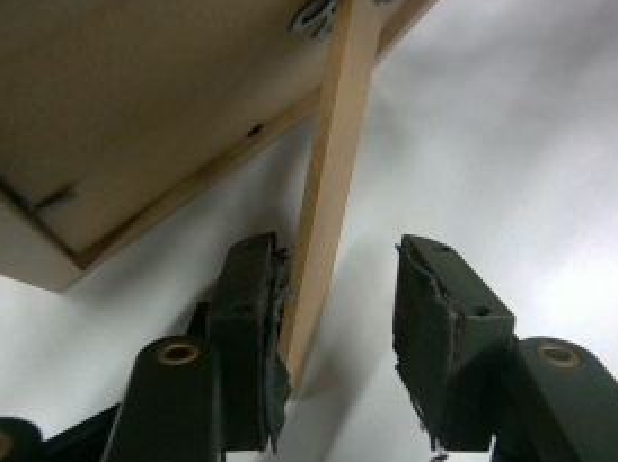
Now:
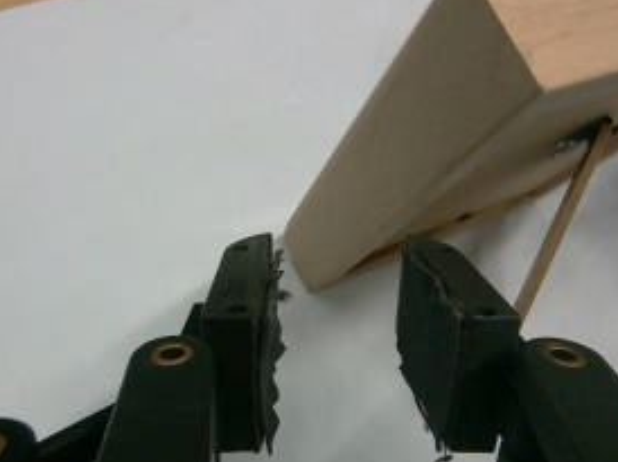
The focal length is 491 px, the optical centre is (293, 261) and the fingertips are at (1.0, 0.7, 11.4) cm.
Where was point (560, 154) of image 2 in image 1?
[324, 31]
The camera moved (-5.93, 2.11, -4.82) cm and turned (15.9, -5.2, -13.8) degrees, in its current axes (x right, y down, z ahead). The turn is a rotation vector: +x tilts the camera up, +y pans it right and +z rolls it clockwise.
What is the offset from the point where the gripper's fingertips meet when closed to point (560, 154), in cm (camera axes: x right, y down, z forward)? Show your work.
Match in image 1: (324, 31)
Lens distortion: small
Corrected for the turn = (324, 31) rotated by (-15.9, 5.2, 13.8) degrees = (400, 196)
Parallax in x = 400 - 560 = -160 px
Pixels from centre = 400 - 293 = 107 px
Depth = (focal length × move right - pixels from centre × move ahead) / parallax = (491 × (-5.93) - 107 × (-4.82)) / (-160) = (-2911.63 - (-515.74)) / (-160) = -2395.89 / (-160) = 15.0 cm
Right of the camera = (x - centre x) × depth / focal length = (560 - 293) × 15.0 / 491 = 8.2 cm
Down from the camera = (y - centre y) × depth / focal length = (154 - 261) × 15.0 / 491 = -3.3 cm
From the fingertips = (right, down, depth) - fingertips = (8.2, -3.3, 15.0) - (1.0, 0.7, 11.4) = (7.2, -4.0, 3.6) cm
Is that point where the fingertips would close? no
